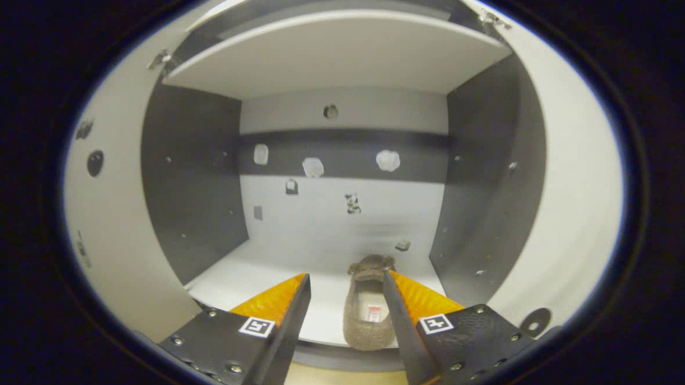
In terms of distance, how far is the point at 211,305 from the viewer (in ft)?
0.744

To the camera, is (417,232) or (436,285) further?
(417,232)

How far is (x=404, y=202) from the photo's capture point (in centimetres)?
40.0

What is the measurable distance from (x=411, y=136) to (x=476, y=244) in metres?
0.268

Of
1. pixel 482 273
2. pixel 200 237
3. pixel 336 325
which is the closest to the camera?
pixel 482 273

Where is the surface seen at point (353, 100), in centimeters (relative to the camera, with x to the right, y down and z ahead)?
(2.3, -22.3, 35.6)

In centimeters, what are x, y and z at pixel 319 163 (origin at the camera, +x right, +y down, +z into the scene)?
(-4.9, -7.2, 40.1)

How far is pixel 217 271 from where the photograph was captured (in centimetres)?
32.9

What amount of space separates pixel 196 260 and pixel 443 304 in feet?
1.438

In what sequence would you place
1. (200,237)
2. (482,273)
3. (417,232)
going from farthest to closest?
(417,232)
(200,237)
(482,273)

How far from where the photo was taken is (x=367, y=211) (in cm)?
41.8

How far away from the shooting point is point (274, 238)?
0.476 m

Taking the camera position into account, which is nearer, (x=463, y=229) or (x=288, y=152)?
(x=463, y=229)

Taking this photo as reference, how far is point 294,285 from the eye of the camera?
121 mm

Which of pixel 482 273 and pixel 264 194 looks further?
pixel 264 194

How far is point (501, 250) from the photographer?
0.158 meters

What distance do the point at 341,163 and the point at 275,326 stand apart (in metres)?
0.362

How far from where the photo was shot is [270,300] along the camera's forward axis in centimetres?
9.5

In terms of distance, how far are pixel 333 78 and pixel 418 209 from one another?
0.361 m

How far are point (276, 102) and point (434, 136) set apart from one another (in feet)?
1.203

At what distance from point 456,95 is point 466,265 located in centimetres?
35.6

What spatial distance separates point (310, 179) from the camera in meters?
0.416

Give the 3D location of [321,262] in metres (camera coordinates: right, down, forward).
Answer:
(-0.050, 0.189, 0.413)
